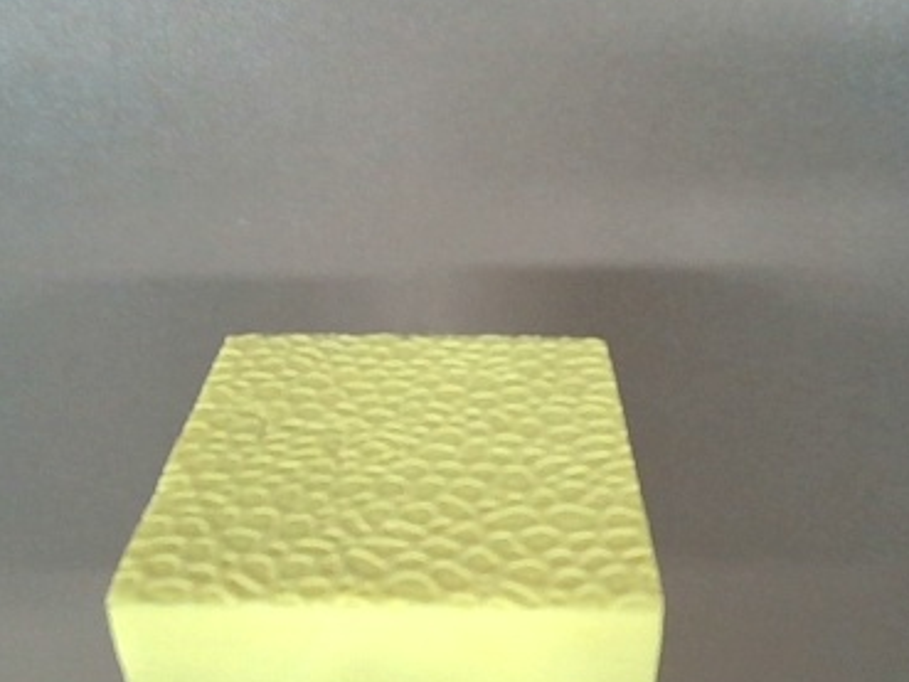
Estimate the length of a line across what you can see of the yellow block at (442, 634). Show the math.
Real span ≈ 5.9 cm
Endpoints: (114, 631), (658, 637)
Span in the image = sqrt((658 - 114)^2 + (637 - 631)^2) = 544 px
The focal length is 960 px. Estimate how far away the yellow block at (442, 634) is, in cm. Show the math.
Distance = focal length * real span / span in the image = 960 * 5.9 / 544 = 10.4 cm
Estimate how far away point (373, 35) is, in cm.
21.5
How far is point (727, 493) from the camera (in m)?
0.252
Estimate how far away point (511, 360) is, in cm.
14.5
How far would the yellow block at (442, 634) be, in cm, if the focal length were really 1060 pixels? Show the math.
Distance = focal length * real span / span in the image = 1060 * 5.9 / 544 = 11.5 cm
